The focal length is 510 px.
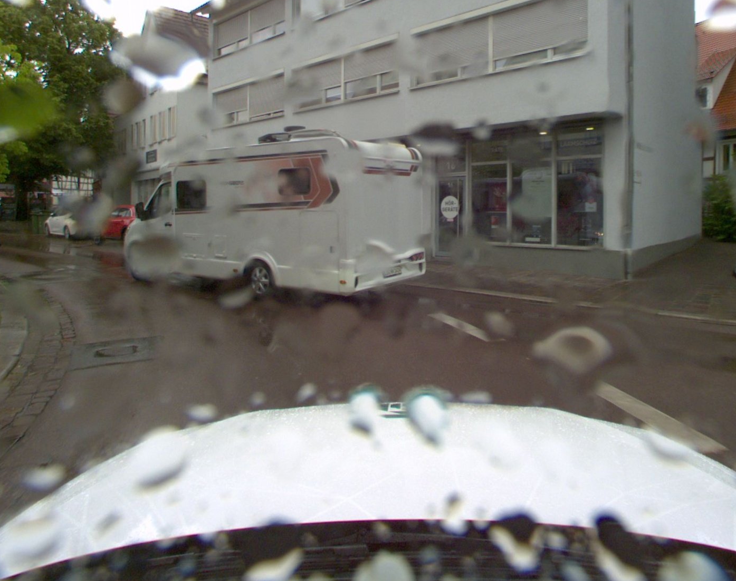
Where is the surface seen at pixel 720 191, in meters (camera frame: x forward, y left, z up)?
(17.76, -12.90, 3.55)

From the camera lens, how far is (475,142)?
45.5 ft

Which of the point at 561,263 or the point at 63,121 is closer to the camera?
the point at 561,263

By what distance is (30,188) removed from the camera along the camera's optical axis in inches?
1179

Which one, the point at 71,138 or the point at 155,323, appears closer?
the point at 155,323

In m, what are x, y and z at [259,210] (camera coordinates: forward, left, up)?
(8.58, 1.81, 1.34)

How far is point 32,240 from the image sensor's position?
73.6ft

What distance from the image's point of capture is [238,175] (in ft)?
28.9

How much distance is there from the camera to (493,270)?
11973 mm

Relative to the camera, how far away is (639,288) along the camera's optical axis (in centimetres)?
1007

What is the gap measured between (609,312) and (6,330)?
27.0ft

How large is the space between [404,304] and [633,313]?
344cm

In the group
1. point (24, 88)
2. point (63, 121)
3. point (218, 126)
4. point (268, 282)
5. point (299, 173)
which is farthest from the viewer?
point (63, 121)

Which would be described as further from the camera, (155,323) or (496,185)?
(496,185)

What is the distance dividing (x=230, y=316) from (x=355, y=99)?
7.78 meters

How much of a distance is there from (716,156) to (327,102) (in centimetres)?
1596

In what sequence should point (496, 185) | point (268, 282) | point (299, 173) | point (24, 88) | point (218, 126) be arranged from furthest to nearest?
point (218, 126) → point (496, 185) → point (24, 88) → point (268, 282) → point (299, 173)

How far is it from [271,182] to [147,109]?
21.6 m

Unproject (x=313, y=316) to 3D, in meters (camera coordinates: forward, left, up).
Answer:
(7.98, 0.81, -0.36)

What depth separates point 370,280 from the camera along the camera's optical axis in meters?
7.53

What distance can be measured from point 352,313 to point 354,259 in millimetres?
783

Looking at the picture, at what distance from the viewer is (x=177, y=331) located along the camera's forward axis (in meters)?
10.4

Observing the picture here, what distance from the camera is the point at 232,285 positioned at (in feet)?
32.0
